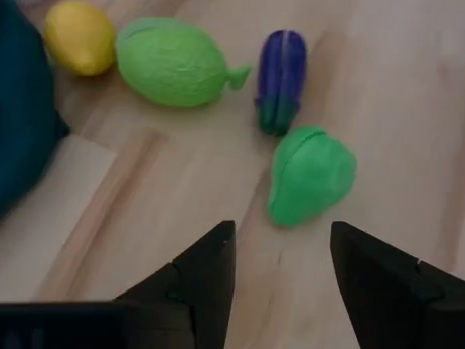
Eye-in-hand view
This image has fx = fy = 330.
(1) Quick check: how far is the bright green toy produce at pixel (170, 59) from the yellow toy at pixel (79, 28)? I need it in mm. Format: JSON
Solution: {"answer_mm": 62}
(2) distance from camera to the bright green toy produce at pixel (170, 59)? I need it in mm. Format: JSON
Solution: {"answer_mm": 191}
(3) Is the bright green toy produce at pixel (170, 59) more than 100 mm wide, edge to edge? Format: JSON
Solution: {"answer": false}
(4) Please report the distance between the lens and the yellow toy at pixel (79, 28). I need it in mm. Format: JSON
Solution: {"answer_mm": 197}
